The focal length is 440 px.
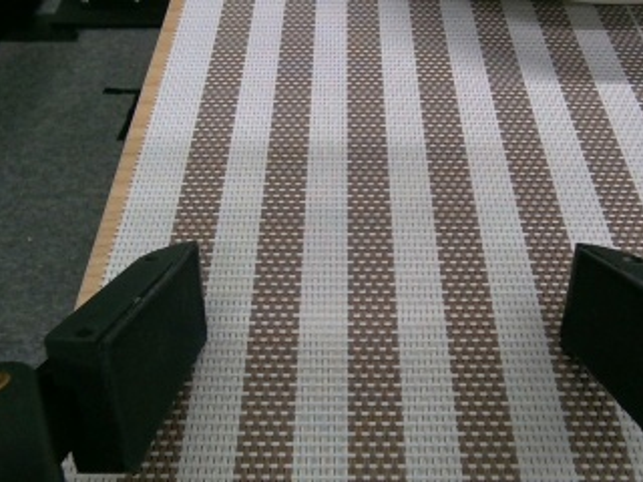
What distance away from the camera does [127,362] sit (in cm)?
6.3

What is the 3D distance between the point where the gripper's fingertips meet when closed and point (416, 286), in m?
0.01

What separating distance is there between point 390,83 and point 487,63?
3.4 cm

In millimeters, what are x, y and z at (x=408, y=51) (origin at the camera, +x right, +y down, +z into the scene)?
(29, -64, 145)

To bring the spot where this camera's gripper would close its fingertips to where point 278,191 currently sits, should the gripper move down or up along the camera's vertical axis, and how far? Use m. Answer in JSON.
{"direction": "up", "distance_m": 0.021}

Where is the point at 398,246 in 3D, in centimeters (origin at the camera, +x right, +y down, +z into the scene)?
(2.0, 0.1, 10.9)

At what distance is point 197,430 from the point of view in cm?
9.1

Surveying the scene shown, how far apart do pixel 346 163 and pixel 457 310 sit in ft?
0.17

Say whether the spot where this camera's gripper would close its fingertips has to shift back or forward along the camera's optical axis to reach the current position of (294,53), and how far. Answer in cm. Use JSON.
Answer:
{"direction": "forward", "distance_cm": 3.3}

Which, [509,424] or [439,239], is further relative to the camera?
[439,239]

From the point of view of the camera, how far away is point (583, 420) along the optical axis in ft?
0.29

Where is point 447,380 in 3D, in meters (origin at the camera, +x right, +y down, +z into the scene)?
(0.027, 0.030, 0.093)

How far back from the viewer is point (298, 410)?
9.2cm

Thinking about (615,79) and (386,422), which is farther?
(615,79)

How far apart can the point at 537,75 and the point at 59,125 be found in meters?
1.14

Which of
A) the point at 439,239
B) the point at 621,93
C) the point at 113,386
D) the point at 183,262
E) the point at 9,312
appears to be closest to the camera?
the point at 113,386

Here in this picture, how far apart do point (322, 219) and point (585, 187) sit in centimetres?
7.3

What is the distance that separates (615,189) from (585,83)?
0.04m

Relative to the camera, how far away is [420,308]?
0.332ft

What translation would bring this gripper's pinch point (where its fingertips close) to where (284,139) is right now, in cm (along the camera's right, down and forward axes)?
(-2.7, -3.7, 1.5)

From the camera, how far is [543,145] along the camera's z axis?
12.3 centimetres

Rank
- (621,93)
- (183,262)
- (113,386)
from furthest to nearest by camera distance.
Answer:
(621,93), (183,262), (113,386)

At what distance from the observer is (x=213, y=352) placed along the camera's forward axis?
0.10m

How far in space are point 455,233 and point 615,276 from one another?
0.139ft

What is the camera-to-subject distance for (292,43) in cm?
14.9

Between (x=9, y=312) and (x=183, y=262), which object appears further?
(x=9, y=312)

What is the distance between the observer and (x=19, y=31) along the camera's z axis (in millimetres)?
1207
